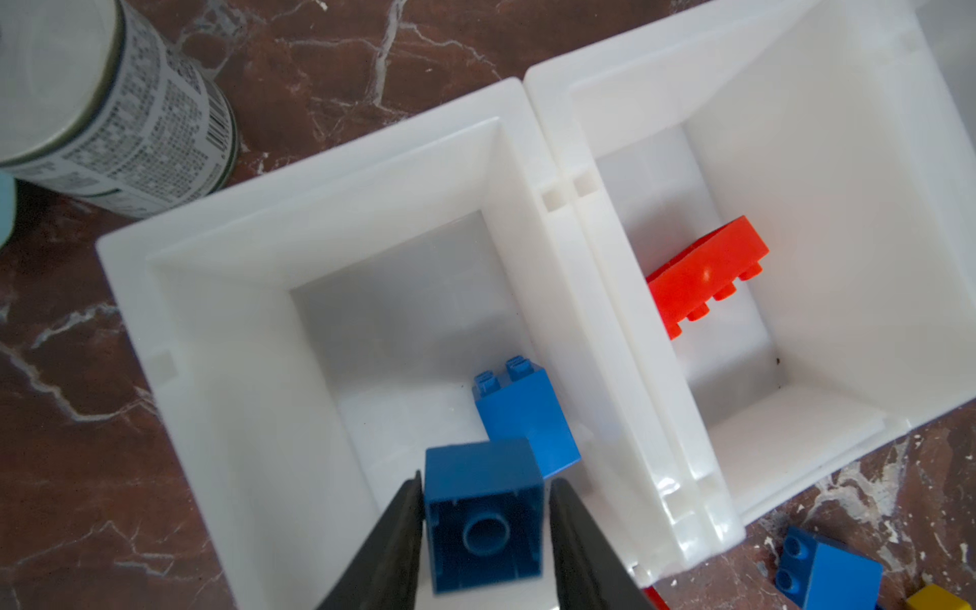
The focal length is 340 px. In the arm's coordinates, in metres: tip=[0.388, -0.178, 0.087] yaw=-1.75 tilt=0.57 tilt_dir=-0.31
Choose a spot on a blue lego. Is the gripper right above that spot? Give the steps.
Blue lego: at (483, 512)
Going straight down, the gripper lands at: (483, 501)
Offset right in the picture ≈ -0.001 m
Offset up in the picture ≈ -0.001 m
Picture right, in the arm's axes = (cos(yaw), sin(yaw)) = (cos(-1.75), sin(-1.75)) = (-0.178, -0.984)
Picture up, in the arm's axes = (-sin(yaw), cos(yaw)) = (0.984, -0.178)
Move = offset right * picture right + offset up * picture up = -0.001 * (-0.178, -0.984) + (-0.001) * (0.984, -0.178) = (-0.001, 0.001) m
New position = tip + move = (0.388, -0.178) + (-0.001, 0.001) = (0.387, -0.177) m
Length of the move = sqrt((-0.001)^2 + 0.001^2) = 0.001 m
Lined up (within 0.02 m)? 0.001 < 0.02, so yes
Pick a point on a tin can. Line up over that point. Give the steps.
Tin can: at (106, 106)
Going straight down, the gripper lands at: (483, 501)
Offset right in the picture ≈ -0.119 m
Offset up in the picture ≈ 0.111 m
Picture right, in the arm's axes = (cos(yaw), sin(yaw)) = (cos(-1.75), sin(-1.75)) = (-0.178, -0.984)
Picture up, in the arm's axes = (-sin(yaw), cos(yaw)) = (0.984, -0.178)
Move = offset right * picture right + offset up * picture up = -0.119 * (-0.178, -0.984) + 0.111 * (0.984, -0.178) = (0.130, 0.097) m
New position = tip + move = (0.388, -0.178) + (0.130, 0.097) = (0.518, -0.081) m
Length of the move = sqrt(0.130^2 + 0.097^2) = 0.162 m
Lined up to begin with (within 0.02 m)? 0.162 >= 0.02, so no
